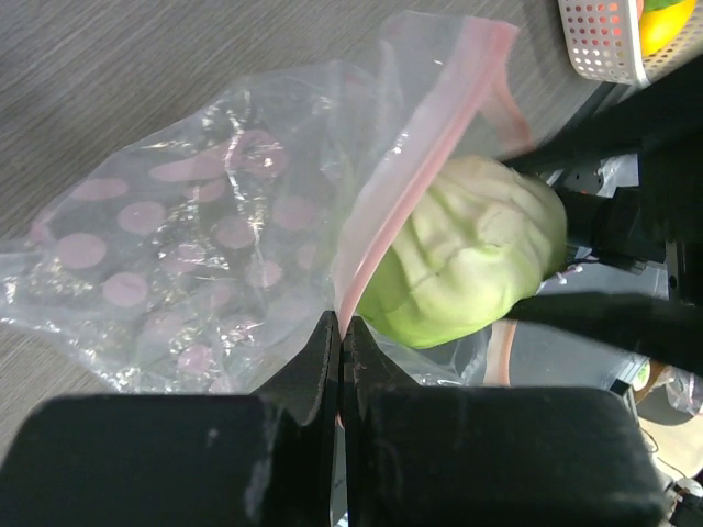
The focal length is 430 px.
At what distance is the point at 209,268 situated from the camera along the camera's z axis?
0.311 m

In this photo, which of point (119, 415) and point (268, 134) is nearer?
point (119, 415)

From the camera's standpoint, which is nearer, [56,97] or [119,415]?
[119,415]

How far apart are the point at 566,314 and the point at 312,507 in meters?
0.136

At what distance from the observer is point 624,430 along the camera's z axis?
0.032 meters

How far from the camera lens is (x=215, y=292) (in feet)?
1.039

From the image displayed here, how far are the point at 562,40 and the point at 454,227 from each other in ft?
1.431

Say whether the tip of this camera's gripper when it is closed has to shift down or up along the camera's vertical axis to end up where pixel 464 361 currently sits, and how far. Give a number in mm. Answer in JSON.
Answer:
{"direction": "down", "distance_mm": 95}

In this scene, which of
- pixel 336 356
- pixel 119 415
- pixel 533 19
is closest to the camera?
pixel 119 415

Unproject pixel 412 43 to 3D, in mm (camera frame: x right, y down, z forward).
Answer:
(49, -182, 351)

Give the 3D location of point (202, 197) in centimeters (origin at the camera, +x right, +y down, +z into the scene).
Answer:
(-10.4, -4.8, 29.9)

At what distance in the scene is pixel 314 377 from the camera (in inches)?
3.42

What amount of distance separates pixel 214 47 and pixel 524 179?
0.219 meters

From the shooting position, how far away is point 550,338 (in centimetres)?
62.7

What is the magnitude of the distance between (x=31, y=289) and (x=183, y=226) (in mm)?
96

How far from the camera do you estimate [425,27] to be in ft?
1.161

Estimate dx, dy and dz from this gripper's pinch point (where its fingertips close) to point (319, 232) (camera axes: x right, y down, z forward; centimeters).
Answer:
(-2.2, -4.4, 17.5)

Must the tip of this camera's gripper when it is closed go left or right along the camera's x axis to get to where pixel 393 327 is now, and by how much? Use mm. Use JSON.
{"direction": "right", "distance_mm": 20}

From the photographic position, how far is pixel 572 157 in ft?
0.513

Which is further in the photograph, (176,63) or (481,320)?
(176,63)

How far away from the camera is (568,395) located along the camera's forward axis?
0.034 m

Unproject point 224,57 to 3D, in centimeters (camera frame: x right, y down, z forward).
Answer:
(-8.4, -13.7, 28.2)

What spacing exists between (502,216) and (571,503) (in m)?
0.133

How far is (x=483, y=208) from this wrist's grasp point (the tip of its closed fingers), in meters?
0.063

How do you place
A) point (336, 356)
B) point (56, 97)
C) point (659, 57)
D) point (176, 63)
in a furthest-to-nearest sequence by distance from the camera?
1. point (659, 57)
2. point (176, 63)
3. point (56, 97)
4. point (336, 356)

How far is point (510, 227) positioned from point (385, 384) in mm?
93

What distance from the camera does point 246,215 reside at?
0.315 metres
